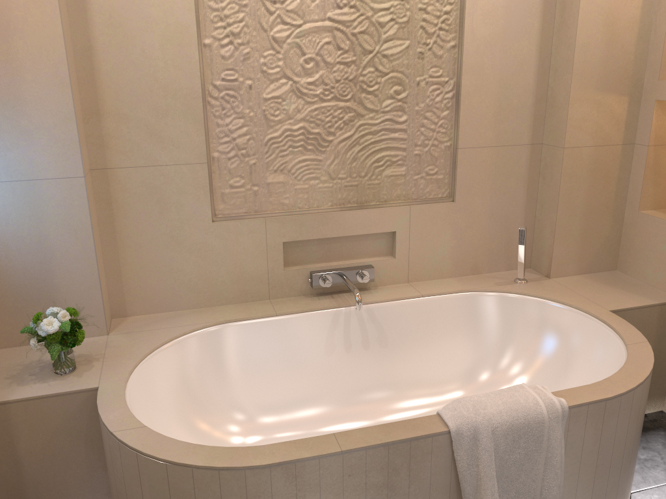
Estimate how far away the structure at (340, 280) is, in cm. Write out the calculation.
Edge pixels: (309, 279), (373, 279)
Physical size ≈ 26.9 cm
Size in the image = 373 - 309 = 64 px
Focal length ≈ 580 px
Depth = focal length · physical size / size in the image = 580 · 26.9 / 64 = 243.8 cm
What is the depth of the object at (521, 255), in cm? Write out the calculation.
Edge pixels: (525, 228), (520, 283)
Physical size ≈ 24.5 cm
Size in the image = √((525 - 520)² + (283 - 228)²) = 55 px
Depth = focal length · physical size / size in the image = 580 · 24.5 / 55 = 258.4 cm
